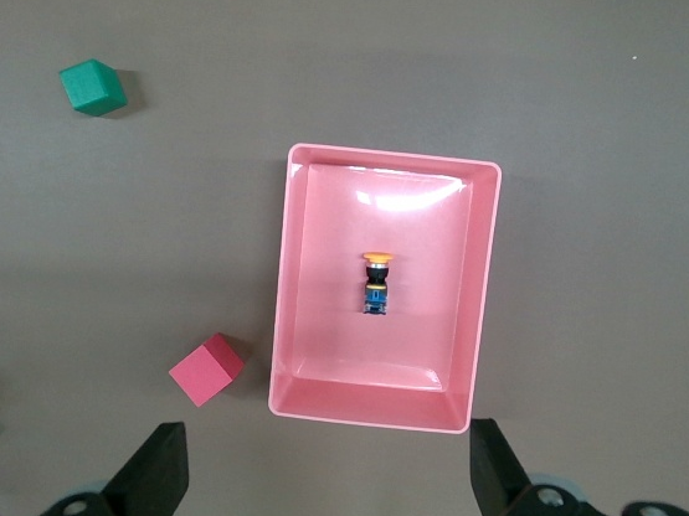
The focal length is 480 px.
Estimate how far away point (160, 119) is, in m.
0.637
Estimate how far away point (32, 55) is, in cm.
63.1
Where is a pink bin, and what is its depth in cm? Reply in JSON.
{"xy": [397, 369], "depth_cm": 66.3}
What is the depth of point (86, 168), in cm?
64.7
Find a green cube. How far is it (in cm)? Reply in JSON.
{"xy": [91, 83], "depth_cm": 58.2}
